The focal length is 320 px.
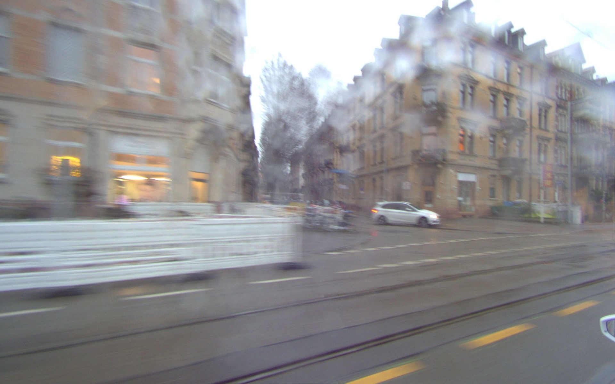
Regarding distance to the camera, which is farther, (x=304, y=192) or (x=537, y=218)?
(x=537, y=218)

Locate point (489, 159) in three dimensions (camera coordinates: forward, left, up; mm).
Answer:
(29095, -16596, 3100)

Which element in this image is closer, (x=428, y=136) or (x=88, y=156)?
(x=88, y=156)

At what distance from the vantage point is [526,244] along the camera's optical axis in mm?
11443

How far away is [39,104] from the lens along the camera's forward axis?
1278 centimetres

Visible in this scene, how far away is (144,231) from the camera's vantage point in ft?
18.5

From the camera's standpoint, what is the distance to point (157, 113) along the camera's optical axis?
48.4ft

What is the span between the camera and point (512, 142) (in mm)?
31076

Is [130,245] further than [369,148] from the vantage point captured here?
No

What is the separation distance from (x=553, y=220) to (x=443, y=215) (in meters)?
7.33

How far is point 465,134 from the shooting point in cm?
2712

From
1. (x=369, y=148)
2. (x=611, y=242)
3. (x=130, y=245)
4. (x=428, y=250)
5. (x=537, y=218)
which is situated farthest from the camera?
(x=369, y=148)

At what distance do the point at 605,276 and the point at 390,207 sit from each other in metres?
14.4

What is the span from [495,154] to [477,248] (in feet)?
75.9

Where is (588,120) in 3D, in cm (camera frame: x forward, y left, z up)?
(3852, -3399, 862)

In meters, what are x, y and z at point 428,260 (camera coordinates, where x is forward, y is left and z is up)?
(8.12, -3.05, -1.63)

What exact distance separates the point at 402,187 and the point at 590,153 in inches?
1304

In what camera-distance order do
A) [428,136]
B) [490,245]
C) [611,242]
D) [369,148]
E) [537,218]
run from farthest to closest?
[369,148] → [428,136] → [537,218] → [611,242] → [490,245]

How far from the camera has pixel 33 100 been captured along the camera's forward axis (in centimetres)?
1264

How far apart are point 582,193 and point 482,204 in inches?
801

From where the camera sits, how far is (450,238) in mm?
13025

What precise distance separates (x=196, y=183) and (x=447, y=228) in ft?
53.2

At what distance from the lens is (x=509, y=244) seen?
11.6 meters
